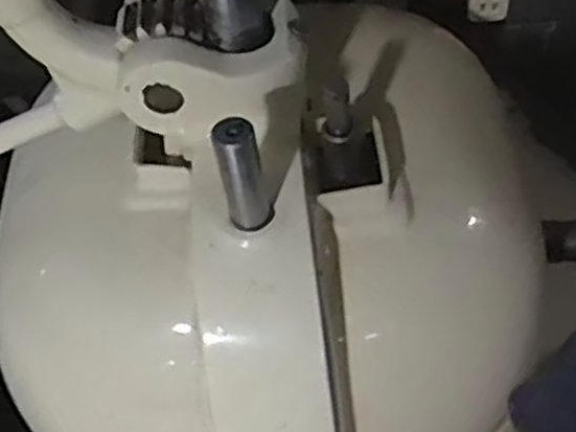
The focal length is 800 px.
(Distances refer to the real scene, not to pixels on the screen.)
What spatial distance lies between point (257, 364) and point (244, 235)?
0.406 feet

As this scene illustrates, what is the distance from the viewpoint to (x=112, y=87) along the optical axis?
535 millimetres

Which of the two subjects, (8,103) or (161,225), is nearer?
(161,225)

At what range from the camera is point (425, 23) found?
678 mm

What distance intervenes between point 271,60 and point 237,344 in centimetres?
19.7

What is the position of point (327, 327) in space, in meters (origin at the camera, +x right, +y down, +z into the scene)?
(0.025, 0.069, 0.501)

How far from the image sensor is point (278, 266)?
0.530m

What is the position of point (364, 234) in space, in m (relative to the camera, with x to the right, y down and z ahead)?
(0.051, 0.012, 0.533)

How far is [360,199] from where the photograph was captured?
1.716 ft

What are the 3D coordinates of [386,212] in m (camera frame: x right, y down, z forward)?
(0.065, -0.002, 0.529)

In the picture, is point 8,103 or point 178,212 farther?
point 8,103

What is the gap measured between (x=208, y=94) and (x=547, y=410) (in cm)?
27.6

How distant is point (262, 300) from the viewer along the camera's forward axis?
0.547 meters

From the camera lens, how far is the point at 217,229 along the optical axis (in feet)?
1.620

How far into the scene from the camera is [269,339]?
566 millimetres

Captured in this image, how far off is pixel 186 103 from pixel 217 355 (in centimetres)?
17.5

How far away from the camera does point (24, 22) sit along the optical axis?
0.500 m

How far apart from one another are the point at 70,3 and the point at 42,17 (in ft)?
2.212

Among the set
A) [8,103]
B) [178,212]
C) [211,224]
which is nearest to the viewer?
[211,224]

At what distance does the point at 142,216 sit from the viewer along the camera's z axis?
0.564 meters

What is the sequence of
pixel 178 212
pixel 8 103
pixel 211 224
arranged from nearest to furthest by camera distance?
pixel 211 224 < pixel 178 212 < pixel 8 103

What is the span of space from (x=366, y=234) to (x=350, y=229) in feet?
0.037
